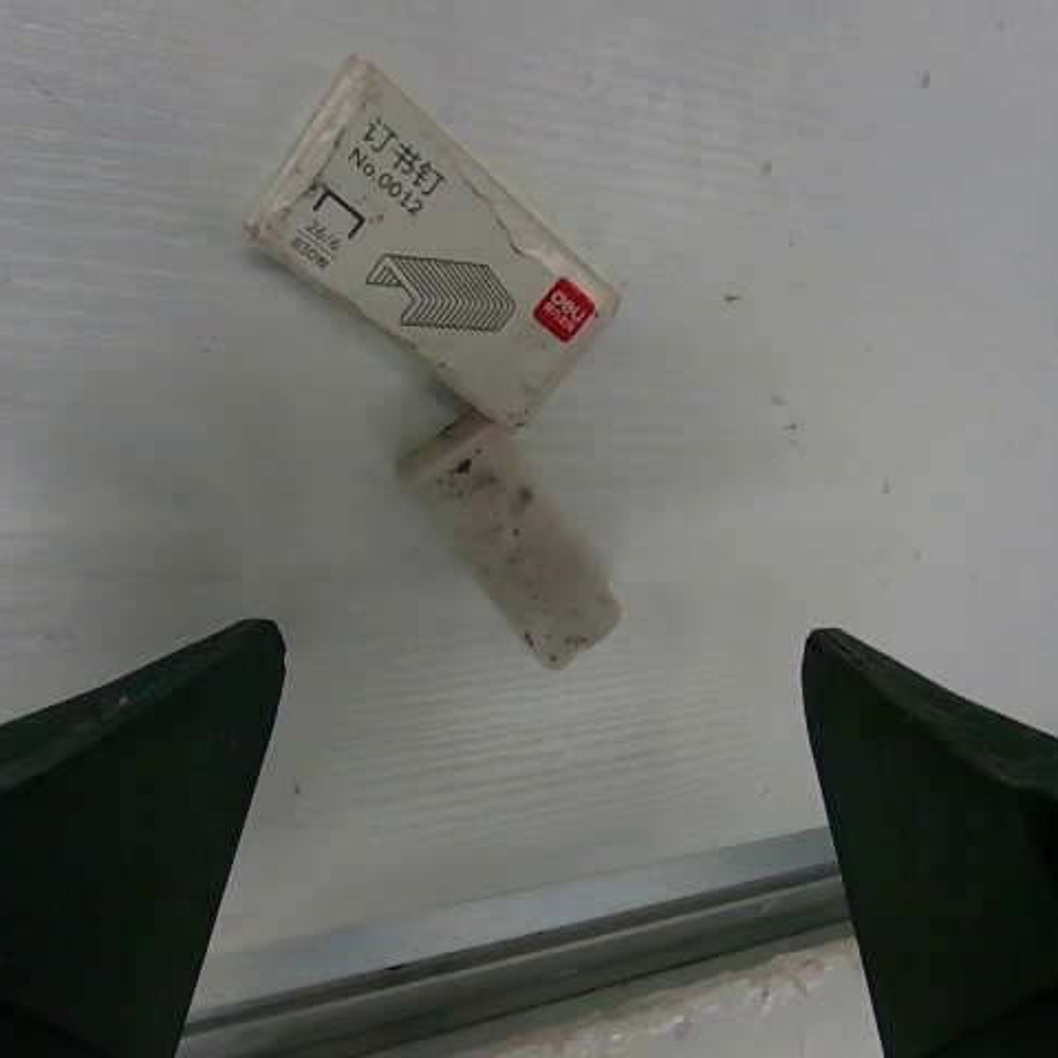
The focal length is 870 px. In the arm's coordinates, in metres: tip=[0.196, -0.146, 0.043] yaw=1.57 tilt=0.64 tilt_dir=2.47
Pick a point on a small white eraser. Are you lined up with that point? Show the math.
Small white eraser: pixel (508, 543)
Spot straight below the gripper: (496, 592)
Offset right in the image ≈ 0.002 m
Offset up in the image ≈ 0.010 m
Image right, in the arm's axes = (cos(yaw), sin(yaw)) = (cos(1.57), sin(1.57)) = (0.001, 1.000)
Image up, in the arm's axes = (-sin(yaw), cos(yaw)) = (-1.000, 0.001)
Move = offset right · image right + offset up · image up = 0.002 · (0.001, 1.000) + 0.010 · (-1.000, 0.001) = (-0.010, 0.002) m
Goal = tip + move = (0.196, -0.146) + (-0.010, 0.002) = (0.186, -0.144) m
Distance to move = √((-0.010)² + 0.002²) = 0.010 m
Lined up (within 0.02 m)? 0.010 < 0.02, so yes
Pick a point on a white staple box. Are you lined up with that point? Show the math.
White staple box: pixel (433, 272)
Spot straight below the gripper: (496, 592)
Offset right in the image ≈ -0.011 m
Offset up in the image ≈ 0.060 m
Image right, in the arm's axes = (cos(yaw), sin(yaw)) = (cos(1.57), sin(1.57)) = (0.001, 1.000)
Image up, in the arm's axes = (-sin(yaw), cos(yaw)) = (-1.000, 0.001)
Move = offset right · image right + offset up · image up = -0.011 · (0.001, 1.000) + 0.060 · (-1.000, 0.001) = (-0.060, -0.011) m
Goal = tip + move = (0.196, -0.146) + (-0.060, -0.011) = (0.136, -0.157) m
Distance to move = √((-0.060)² + (-0.011)²) = 0.061 m
Lined up (within 0.02 m)? 0.061 ≥ 0.02, so no
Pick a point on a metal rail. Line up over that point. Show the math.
Metal rail: pixel (534, 948)
Spot straight below the gripper: (496, 592)
Offset right in the image ≈ 0.018 m
Offset up in the image ≈ -0.132 m
Image right, in the arm's axes = (cos(yaw), sin(yaw)) = (cos(1.57), sin(1.57)) = (0.001, 1.000)
Image up, in the arm's axes = (-sin(yaw), cos(yaw)) = (-1.000, 0.001)
Move = offset right · image right + offset up · image up = 0.018 · (0.001, 1.000) + (-0.132) · (-1.000, 0.001) = (0.132, 0.018) m
Goal = tip + move = (0.196, -0.146) + (0.132, 0.018) = (0.328, -0.128) m
Distance to move = √(0.132² + 0.018²) = 0.133 m
Lined up before the move (within 0.02 m)? 0.133 ≥ 0.02, so no
